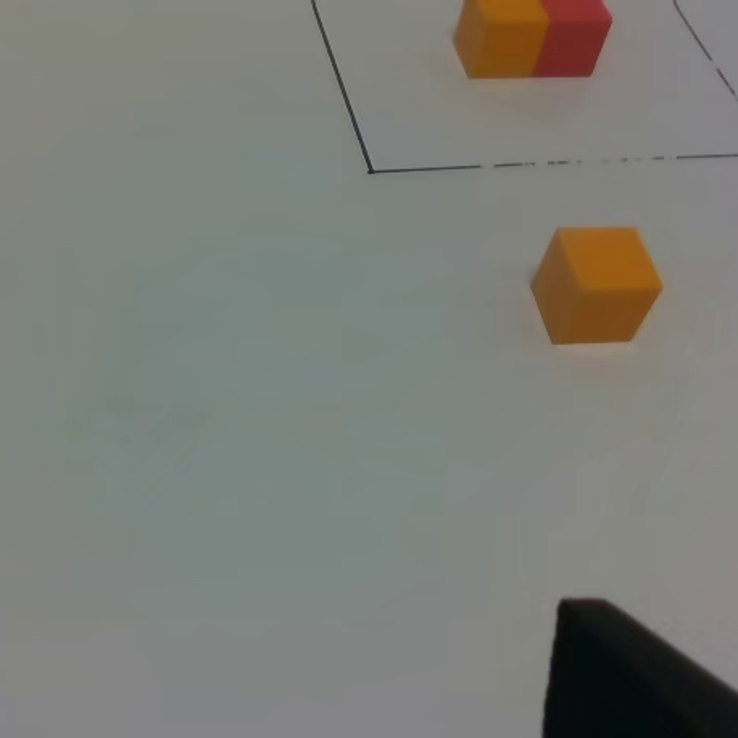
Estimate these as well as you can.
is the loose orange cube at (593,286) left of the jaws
No
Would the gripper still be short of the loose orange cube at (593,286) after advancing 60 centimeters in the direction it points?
No
